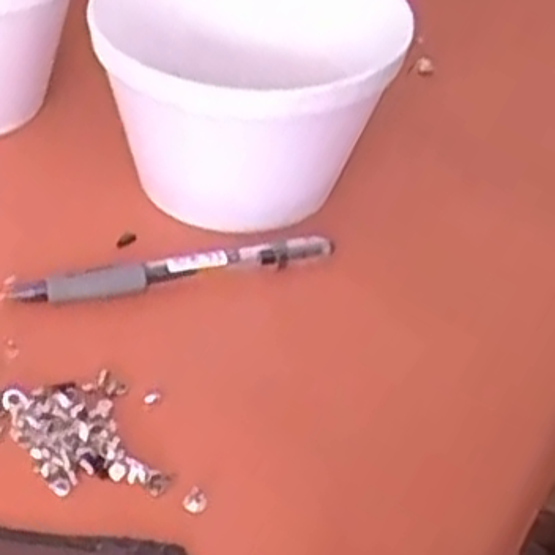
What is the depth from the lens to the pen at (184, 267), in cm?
43.3
